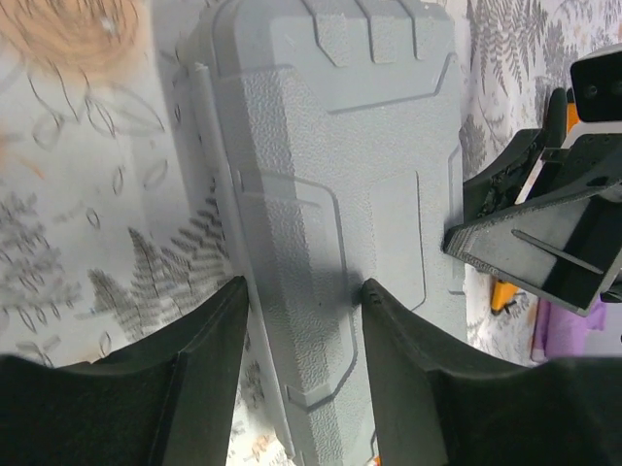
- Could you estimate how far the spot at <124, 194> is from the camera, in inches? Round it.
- 5 inches from the camera.
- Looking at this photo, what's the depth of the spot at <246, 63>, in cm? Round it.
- About 11 centimetres from the camera.
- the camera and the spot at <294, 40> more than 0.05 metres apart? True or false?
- true
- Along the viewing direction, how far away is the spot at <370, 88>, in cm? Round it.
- Maybe 14 centimetres.
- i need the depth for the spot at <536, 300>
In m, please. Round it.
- The camera is 0.46 metres from the spot at <536, 300>.
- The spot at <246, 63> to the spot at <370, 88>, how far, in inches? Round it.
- They're about 2 inches apart.
